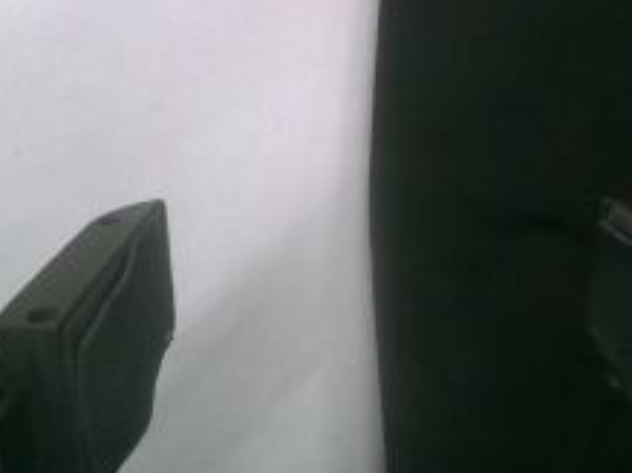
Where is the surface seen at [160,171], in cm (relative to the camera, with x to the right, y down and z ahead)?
(-3.8, -1.6, 15.2)

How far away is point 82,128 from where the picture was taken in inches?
5.98

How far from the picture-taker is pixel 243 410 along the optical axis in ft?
0.440

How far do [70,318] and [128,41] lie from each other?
0.115 m

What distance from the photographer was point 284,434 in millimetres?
134

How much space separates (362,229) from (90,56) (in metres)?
0.083

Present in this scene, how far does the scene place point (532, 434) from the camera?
122mm

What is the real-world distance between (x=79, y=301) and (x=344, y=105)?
0.112m

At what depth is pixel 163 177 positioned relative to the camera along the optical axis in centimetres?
15.1

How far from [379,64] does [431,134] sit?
2.7cm

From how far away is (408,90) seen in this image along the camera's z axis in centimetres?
16.7

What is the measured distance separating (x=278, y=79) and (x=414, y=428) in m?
0.097

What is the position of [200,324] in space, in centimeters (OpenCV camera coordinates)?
(-2.5, 1.9, 13.9)

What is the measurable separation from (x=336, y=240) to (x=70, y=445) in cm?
9.1

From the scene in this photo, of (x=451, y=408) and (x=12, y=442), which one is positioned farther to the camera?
(x=451, y=408)

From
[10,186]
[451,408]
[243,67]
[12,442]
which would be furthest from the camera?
[243,67]

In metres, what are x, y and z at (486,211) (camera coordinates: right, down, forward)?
(0.043, -0.006, 0.157)

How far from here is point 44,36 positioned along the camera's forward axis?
0.160 metres

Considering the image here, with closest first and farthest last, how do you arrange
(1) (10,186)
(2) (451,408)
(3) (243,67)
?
(2) (451,408), (1) (10,186), (3) (243,67)

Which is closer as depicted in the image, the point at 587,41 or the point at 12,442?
the point at 12,442

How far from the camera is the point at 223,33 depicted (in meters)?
0.171

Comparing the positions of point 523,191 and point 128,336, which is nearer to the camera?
point 128,336

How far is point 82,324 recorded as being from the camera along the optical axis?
71 mm
